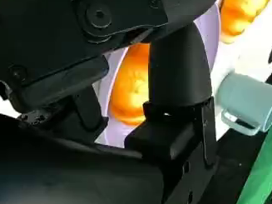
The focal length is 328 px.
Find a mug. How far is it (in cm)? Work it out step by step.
Location: (247, 103)
Endpoints: (236, 130), (256, 80)
Size in pixels = √((256 − 236)² + (130 − 80)²) = 54 px
Actual size ≈ 9.2 cm
Distance = focal length × actual size ÷ size in pixels = 328 × 9.2 ÷ 54 = 55.9 cm
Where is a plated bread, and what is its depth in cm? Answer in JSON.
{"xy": [131, 87], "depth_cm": 31.0}
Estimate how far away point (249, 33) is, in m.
0.571
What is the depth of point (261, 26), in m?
0.610
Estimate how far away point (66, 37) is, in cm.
7.3
